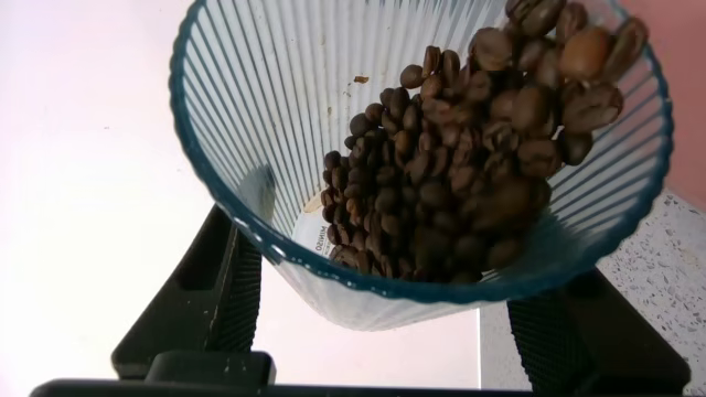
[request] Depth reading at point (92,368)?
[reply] approx. 47.6 cm
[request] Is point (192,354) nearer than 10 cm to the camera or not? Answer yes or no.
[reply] yes
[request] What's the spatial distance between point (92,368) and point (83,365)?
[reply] approx. 1.2 cm
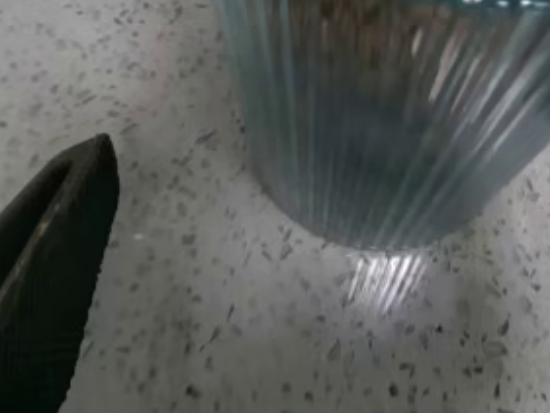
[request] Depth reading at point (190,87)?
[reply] approx. 18.5 cm
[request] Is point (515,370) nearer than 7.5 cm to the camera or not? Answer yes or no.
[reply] no
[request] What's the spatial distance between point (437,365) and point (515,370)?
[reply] approx. 1.9 cm
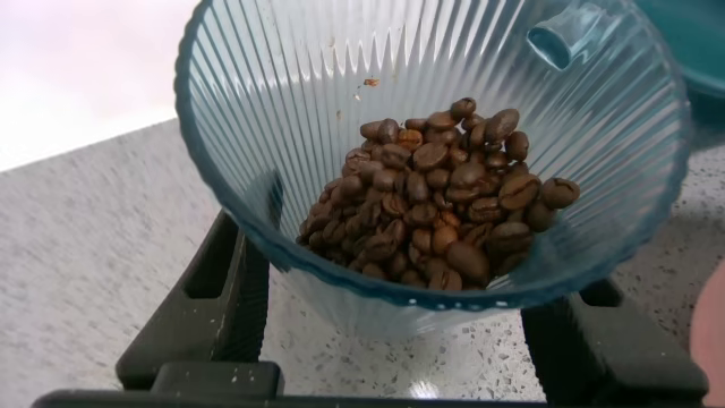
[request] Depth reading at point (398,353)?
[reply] approx. 19.3 cm
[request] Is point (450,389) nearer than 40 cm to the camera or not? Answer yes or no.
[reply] yes
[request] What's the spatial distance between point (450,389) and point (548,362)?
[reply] approx. 10.6 cm
